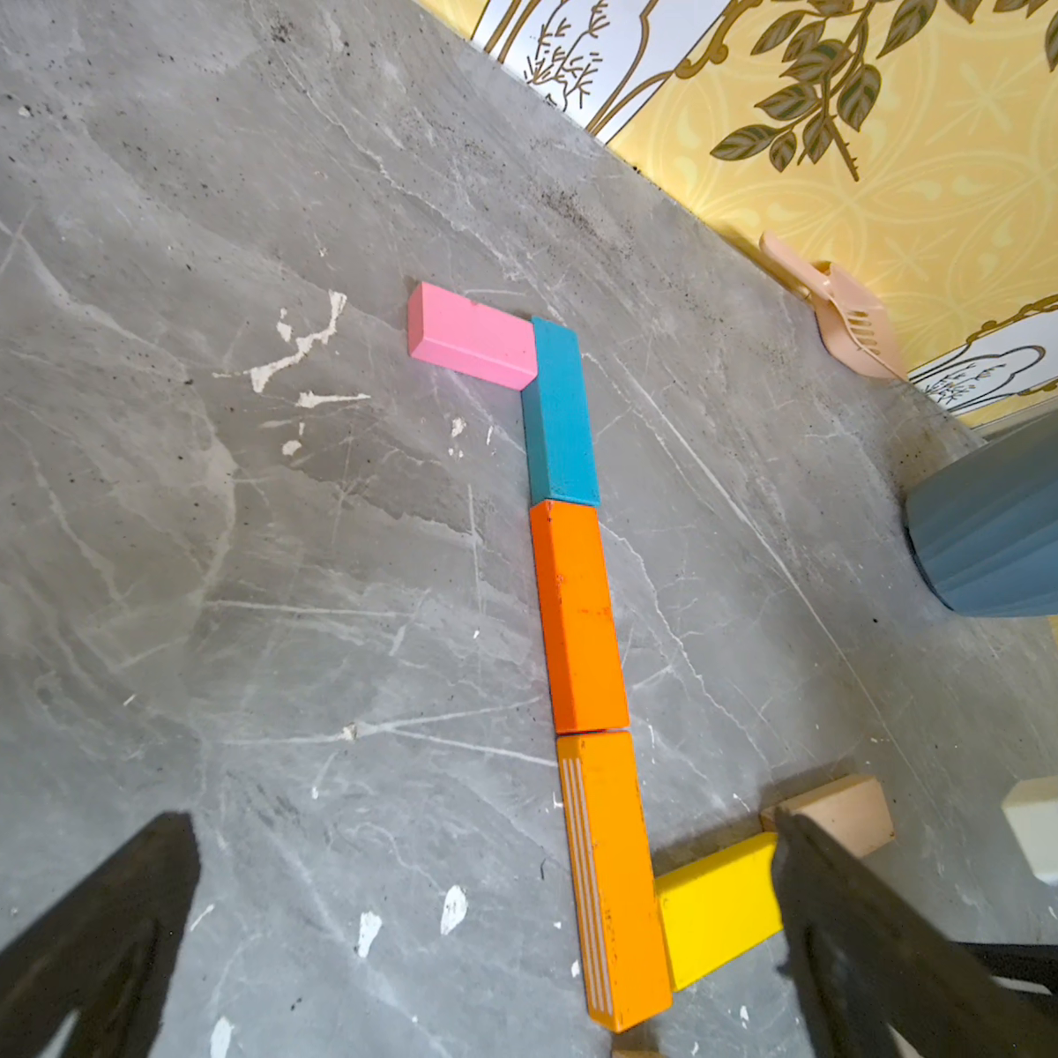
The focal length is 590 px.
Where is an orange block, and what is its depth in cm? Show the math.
Pixel: (583, 655)
Edge pixels: (542, 620), (611, 611)
Size in pixels = sqrt((611 - 542)^2 + (620 - 611)^2) = 70 px
Physical size ≈ 3.0 cm
Depth = focal length * physical size / size in pixels = 590 * 3.0 / 70 = 25.3 cm
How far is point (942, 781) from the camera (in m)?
0.379
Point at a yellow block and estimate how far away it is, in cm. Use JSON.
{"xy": [718, 901], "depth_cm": 23.4}
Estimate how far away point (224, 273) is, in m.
0.221
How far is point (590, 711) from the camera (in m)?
0.231
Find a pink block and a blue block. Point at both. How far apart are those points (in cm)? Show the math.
Pink block: at (465, 336), depth ≈ 25.8 cm
Blue block: at (553, 402), depth ≈ 27.6 cm
Gap across the image ≈ 4.7 cm
Depth gap = 27.6 - 25.8 = 1.8 cm
Total distance = sqrt(gap across the image^2 + depth gap^2) = sqrt(4.7^2 + 1.8^2) = 5.0 cm
